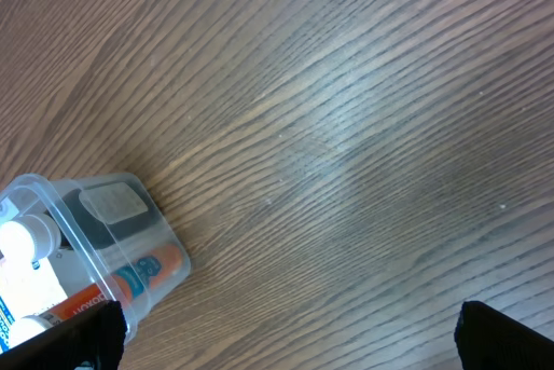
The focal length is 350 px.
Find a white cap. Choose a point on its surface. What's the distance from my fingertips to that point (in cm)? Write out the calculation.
Where the fingertips would meet: at (285, 321), depth ≈ 9.5 cm
White cap: at (28, 235), depth ≈ 21.3 cm
Forward = object depth - fingertip depth = 21.3 - 9.5 = 11.8 cm
Right of the fingertips ≈ -15.8 cm
Down from the fingertips ≈ -0.9 cm
Total distance = √(forward² + right² + down²) = √(11.8² + (-15.8)² + (-0.9)²) = 19.7 cm
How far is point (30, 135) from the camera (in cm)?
34.7
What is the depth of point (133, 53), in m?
0.293
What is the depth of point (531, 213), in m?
0.231
